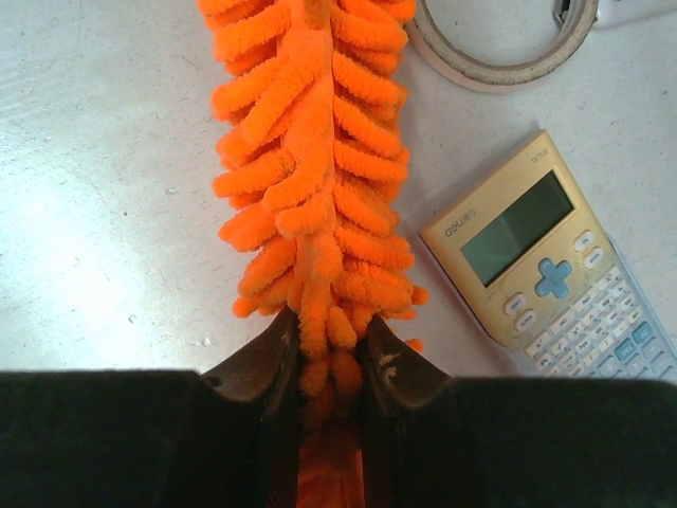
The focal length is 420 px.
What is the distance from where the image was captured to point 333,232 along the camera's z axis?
117mm

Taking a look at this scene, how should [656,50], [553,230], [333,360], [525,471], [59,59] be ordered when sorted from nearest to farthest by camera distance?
[525,471] < [333,360] < [59,59] < [553,230] < [656,50]

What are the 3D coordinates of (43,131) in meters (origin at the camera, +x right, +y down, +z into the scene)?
(-0.108, -0.047, 0.153)

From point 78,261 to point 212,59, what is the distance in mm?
94

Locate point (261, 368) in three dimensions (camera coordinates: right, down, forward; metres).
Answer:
(-0.015, 0.022, 0.085)

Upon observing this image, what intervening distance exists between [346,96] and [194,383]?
10.2cm

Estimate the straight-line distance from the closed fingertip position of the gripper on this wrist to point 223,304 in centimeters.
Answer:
5.2

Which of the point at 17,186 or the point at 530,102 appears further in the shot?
the point at 530,102

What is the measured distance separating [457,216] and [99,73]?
15.2 centimetres

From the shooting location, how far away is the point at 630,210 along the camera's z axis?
0.736ft

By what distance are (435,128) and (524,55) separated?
0.195 ft

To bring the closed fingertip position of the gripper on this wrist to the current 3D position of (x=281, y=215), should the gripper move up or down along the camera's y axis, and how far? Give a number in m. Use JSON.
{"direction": "up", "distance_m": 0.029}

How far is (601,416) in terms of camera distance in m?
0.03

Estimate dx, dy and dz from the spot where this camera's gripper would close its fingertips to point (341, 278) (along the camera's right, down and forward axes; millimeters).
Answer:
(3, -12, -33)

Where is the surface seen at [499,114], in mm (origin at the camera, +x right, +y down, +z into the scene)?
(78, -69, 199)

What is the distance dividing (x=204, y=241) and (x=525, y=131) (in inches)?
6.27

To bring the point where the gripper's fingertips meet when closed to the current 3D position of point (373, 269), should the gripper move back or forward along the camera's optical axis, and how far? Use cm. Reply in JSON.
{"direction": "back", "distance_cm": 2.7}

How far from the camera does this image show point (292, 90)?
0.370 feet

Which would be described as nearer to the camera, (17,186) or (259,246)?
(259,246)

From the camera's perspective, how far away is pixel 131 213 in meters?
0.16

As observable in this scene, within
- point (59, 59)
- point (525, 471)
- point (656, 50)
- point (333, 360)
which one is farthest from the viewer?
point (656, 50)

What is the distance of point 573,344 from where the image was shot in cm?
20.2

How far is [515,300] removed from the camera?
19.0 centimetres

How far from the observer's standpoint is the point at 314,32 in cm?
11.4

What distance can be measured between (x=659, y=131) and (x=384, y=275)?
20.3 centimetres

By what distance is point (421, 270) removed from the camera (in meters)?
0.20

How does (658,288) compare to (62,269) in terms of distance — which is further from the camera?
(658,288)
